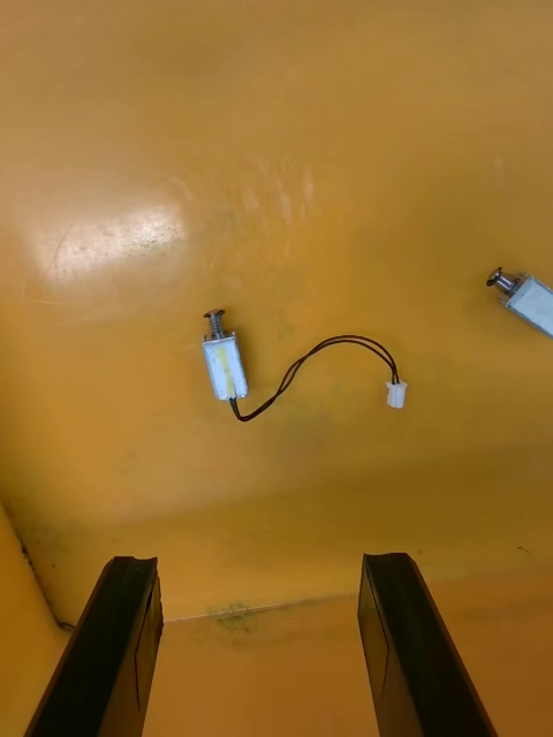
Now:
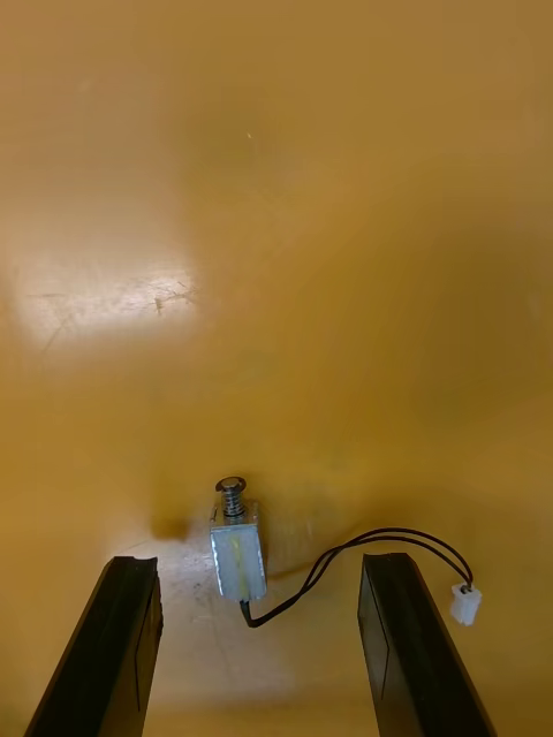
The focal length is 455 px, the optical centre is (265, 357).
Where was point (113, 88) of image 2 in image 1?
[98, 21]
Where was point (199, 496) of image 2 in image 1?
[194, 332]
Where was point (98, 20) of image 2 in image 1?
out of view
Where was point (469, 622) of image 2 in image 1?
[400, 406]
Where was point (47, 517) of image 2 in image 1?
[84, 362]
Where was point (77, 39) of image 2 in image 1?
out of view
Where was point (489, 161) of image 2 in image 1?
[376, 50]
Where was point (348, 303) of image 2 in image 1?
[286, 170]
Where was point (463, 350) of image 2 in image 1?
[374, 198]
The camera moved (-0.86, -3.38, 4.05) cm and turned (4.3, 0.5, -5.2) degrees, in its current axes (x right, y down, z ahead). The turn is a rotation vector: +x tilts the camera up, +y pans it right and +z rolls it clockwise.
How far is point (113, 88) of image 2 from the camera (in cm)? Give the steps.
Match in image 1: (98, 21)
Lens distortion: small
With the camera's turn undone = (98, 21) rotated by (-4.3, -0.5, 5.2) degrees = (130, 57)
Disparity in y = 57 - 88 = -31 px
Pixels from centre = 57 - 357 = -300 px
Depth = (focal length · move down - pixels from centre · move ahead) / disparity = (455 · (-3.38) - (-300) · 4.05) / (-31) = (-1537.9 - (-1215)) / (-31) = -322.9 / (-31) = 10.4 cm
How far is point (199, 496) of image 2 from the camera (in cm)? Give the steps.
Match in image 1: (194, 332)
Lens distortion: small
With the camera's turn undone = (194, 332) rotated by (-4.3, -0.5, 5.2) degrees = (191, 360)
Disparity in y = 360 - 496 = -136 px
Pixels from centre = 360 - 357 = 3 px
Depth = (focal length · move down - pixels from centre · move ahead) / disparity = (455 · (-3.38) - 3 · 4.05) / (-136) = (-1537.9 - 12.15) / (-136) = -1550.05 / (-136) = 11.4 cm
